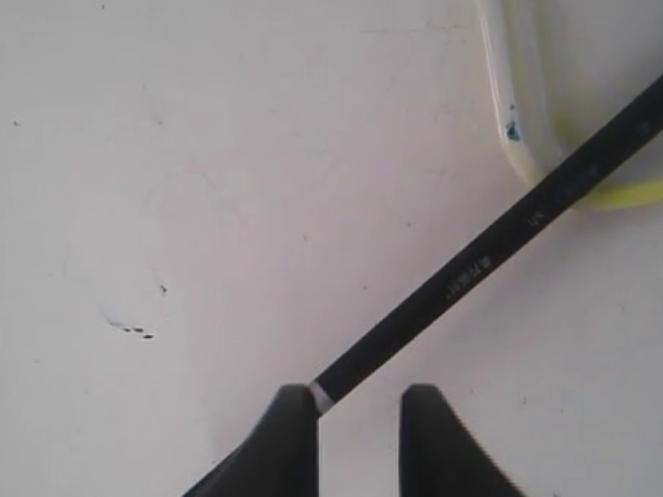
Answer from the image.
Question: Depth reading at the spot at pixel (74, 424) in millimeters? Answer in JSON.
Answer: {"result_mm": 233}

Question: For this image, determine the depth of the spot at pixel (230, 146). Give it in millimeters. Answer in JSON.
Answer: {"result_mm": 225}

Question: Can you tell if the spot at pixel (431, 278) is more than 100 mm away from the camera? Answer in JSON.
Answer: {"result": true}

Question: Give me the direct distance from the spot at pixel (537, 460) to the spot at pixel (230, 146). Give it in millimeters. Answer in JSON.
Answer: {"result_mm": 142}

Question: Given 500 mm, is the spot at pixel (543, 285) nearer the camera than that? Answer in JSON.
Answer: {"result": true}

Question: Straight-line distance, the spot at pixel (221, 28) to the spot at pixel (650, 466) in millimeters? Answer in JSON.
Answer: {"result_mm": 197}

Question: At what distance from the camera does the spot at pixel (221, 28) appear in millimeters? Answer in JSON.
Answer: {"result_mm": 223}

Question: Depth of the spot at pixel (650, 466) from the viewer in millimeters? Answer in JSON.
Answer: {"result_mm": 238}

